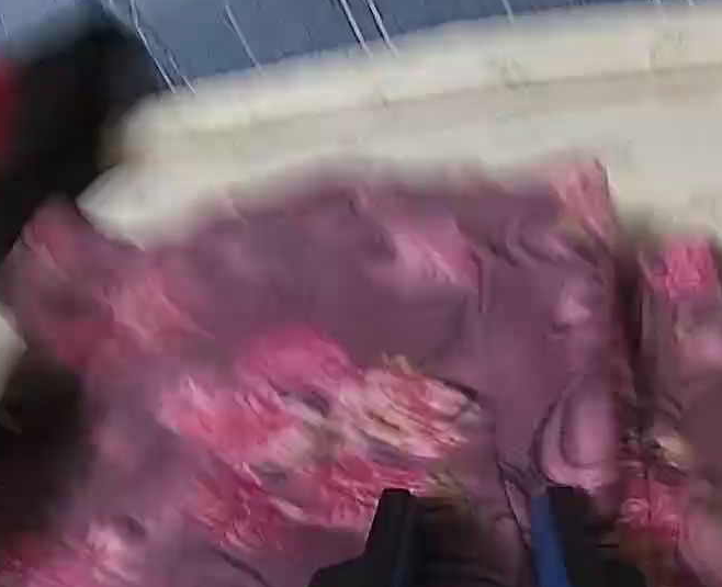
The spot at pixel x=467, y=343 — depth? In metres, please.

0.140 metres.

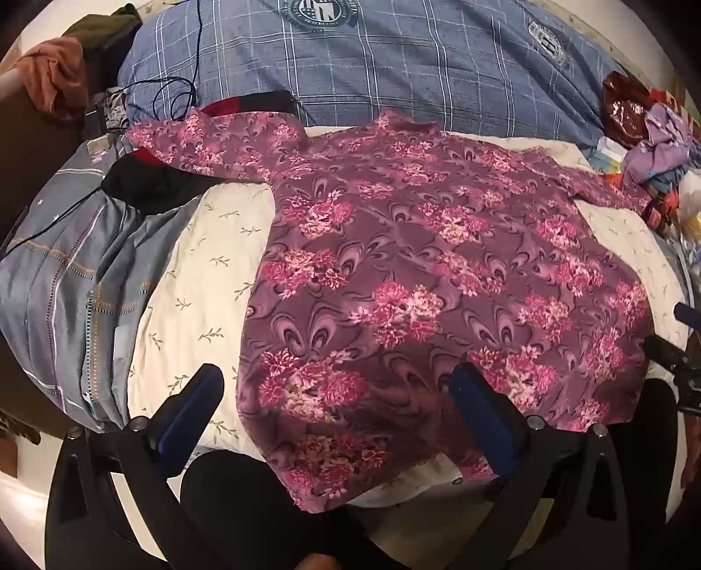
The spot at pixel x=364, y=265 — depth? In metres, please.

0.208 metres.

